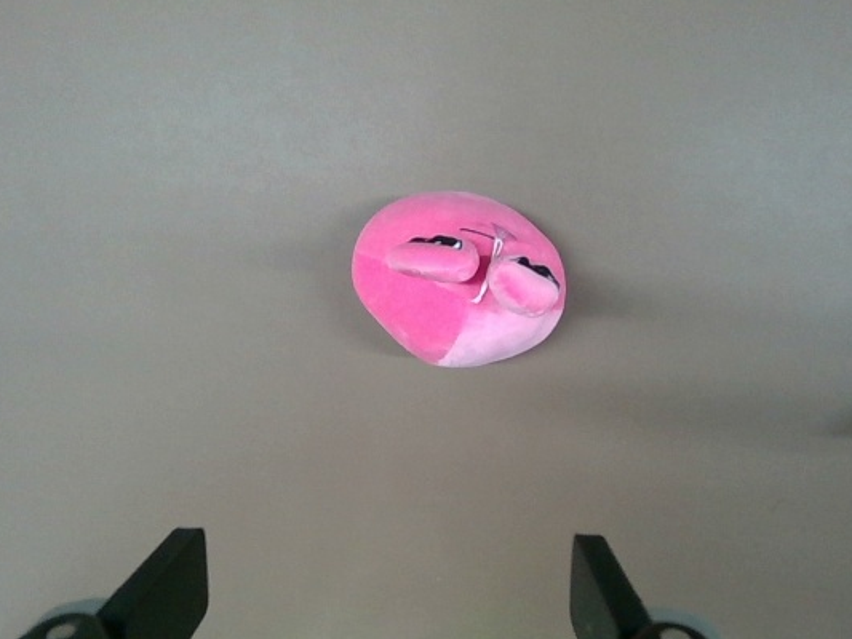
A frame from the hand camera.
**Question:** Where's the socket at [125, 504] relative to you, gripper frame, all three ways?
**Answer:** I don't see the socket anywhere in the frame.

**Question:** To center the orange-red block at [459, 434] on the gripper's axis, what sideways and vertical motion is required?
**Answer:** There isn't an orange-red block in this view.

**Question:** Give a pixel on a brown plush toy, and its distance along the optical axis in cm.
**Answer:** I don't see a brown plush toy.

